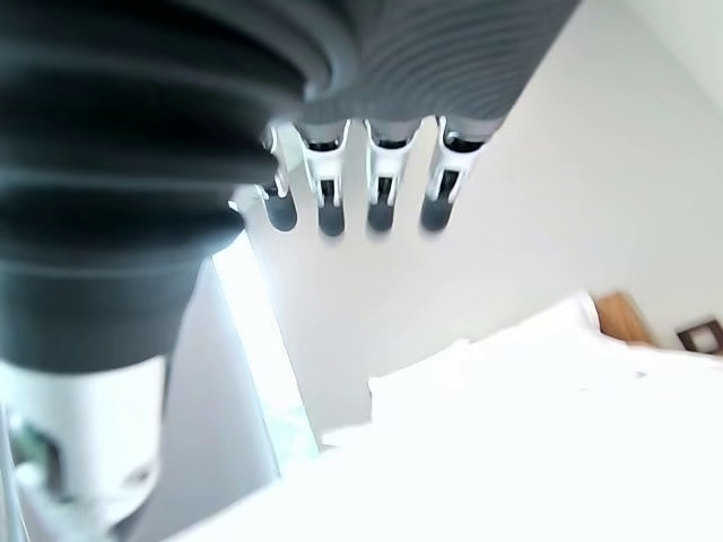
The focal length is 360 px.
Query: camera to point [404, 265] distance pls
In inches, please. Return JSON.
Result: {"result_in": 40.7}
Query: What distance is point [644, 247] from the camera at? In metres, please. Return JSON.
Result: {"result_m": 0.777}
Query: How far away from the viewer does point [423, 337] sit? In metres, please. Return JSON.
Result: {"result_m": 0.974}
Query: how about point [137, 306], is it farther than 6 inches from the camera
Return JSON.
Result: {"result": false}
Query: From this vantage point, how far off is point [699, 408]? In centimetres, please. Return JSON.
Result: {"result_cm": 22.2}
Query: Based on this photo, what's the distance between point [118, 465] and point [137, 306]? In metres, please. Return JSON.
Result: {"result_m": 0.048}
